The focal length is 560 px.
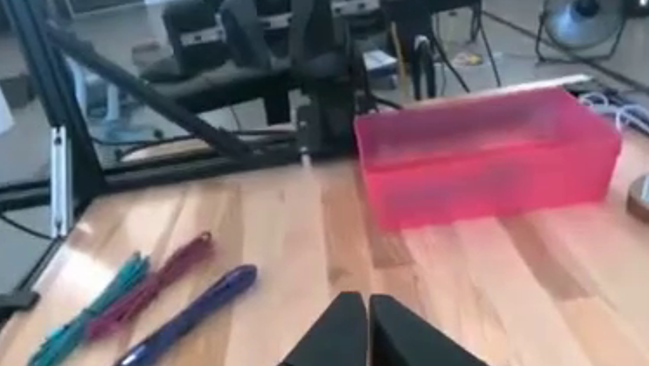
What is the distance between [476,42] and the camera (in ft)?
12.170

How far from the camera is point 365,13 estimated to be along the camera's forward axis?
53.3 cm

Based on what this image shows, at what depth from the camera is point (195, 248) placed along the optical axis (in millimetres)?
572

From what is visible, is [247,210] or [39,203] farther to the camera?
[39,203]

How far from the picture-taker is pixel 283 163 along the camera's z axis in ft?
2.507

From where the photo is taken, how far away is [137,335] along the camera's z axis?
47.4 centimetres

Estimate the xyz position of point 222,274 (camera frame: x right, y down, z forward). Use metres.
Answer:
(-0.098, 0.089, 0.541)

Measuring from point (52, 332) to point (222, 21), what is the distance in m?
0.295

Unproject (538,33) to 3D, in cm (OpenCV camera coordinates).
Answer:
(140.8, -97.6, 381.7)

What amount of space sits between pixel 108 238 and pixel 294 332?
0.304 metres

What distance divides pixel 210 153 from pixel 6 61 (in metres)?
3.690

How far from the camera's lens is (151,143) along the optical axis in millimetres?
889

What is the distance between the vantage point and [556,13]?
3.682 m

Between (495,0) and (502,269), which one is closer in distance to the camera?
(502,269)

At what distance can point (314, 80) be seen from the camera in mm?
742

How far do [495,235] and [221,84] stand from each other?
24.61 inches

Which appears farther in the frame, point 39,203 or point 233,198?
point 39,203

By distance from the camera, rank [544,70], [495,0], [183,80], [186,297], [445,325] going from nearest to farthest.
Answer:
[445,325]
[186,297]
[183,80]
[544,70]
[495,0]

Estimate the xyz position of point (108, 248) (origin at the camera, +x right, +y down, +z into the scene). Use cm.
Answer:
(-24.2, 7.4, 62.3)

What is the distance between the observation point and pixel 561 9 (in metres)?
3.671

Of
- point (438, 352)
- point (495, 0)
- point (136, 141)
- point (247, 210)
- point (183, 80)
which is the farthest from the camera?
point (495, 0)

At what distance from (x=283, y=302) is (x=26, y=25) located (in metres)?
0.469

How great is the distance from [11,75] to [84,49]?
3.613m
